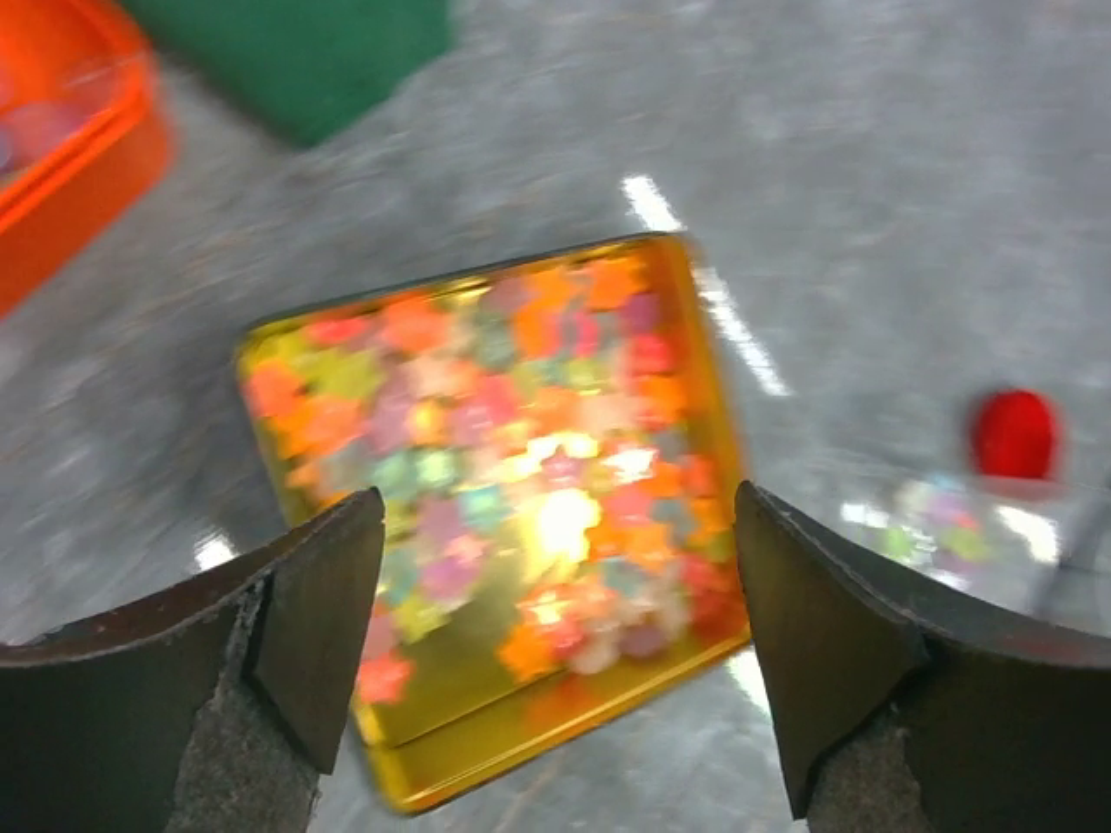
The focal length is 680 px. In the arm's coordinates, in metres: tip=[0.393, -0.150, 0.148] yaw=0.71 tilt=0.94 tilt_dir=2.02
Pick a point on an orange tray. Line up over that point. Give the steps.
Orange tray: pixel (75, 56)
Spot straight below the gripper: (455, 470)
Error right in the picture ≈ -0.129 m
Error up in the picture ≈ 0.143 m
Picture right, in the arm's axes = (cos(yaw), sin(yaw)) = (cos(0.71), sin(0.71)) = (0.758, 0.652)
Picture up, in the arm's axes = (-sin(yaw), cos(yaw)) = (-0.652, 0.758)
Move = error right × picture right + error up × picture up = -0.129 × (0.758, 0.652) + 0.143 × (-0.652, 0.758) = (-0.191, 0.024) m
New position = tip + move = (0.393, -0.150) + (-0.191, 0.024) = (0.202, -0.126) m
Distance to move = √((-0.191)² + 0.024²) = 0.193 m
Lined up before the move (within 0.02 m)? 0.193 ≥ 0.02, so no
